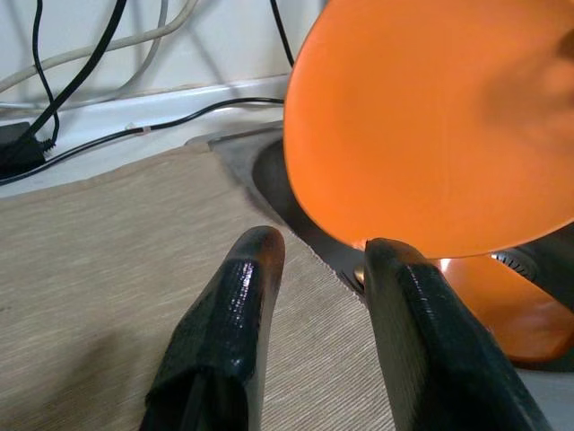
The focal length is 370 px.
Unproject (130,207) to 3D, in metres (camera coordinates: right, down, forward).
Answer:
(-0.130, -0.009, 0.293)

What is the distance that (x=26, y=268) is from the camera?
9.20 inches

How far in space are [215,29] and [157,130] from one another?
14.0 cm

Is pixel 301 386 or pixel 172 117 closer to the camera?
pixel 301 386

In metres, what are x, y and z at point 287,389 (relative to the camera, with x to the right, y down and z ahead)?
(-0.002, 0.075, 0.161)

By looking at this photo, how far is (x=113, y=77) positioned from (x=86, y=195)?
167 millimetres

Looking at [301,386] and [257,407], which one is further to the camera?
[301,386]

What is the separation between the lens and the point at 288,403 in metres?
0.156

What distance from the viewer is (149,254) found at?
0.805 ft

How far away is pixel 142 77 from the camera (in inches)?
16.47

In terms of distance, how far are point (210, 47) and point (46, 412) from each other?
16.04 inches

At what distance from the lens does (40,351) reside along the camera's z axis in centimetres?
17.7

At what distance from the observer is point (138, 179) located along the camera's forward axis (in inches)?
12.92

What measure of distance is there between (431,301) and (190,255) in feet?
0.661

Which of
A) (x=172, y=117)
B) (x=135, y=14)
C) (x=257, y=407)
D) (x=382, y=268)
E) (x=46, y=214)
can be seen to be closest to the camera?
(x=257, y=407)

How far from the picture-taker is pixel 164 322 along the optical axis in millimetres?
192

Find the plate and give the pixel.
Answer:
(430, 125)

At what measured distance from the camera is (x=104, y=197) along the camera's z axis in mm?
307
